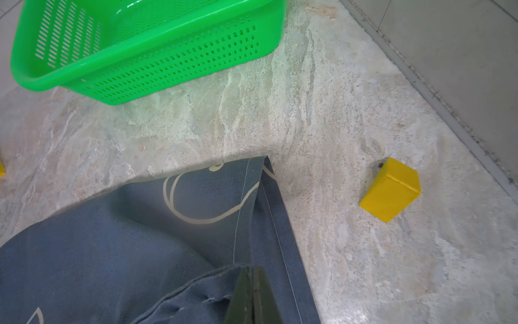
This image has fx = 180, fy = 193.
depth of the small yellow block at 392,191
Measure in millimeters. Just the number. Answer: 166
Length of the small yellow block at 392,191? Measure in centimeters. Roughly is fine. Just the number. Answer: 6
